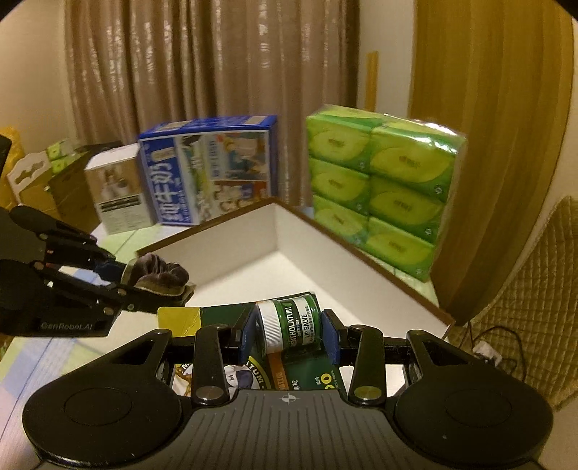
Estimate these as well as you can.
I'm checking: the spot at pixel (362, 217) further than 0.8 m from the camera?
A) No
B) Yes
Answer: A)
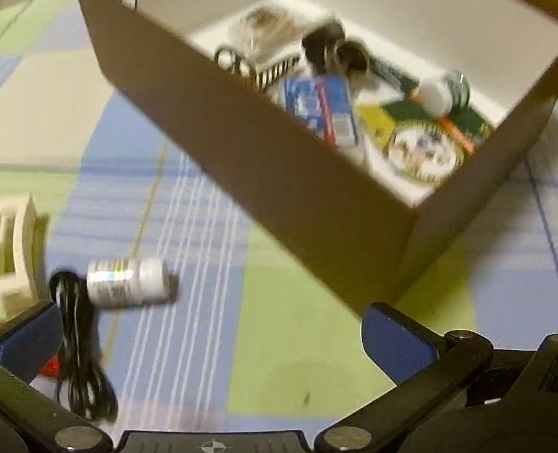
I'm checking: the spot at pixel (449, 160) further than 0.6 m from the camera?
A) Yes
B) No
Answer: B)
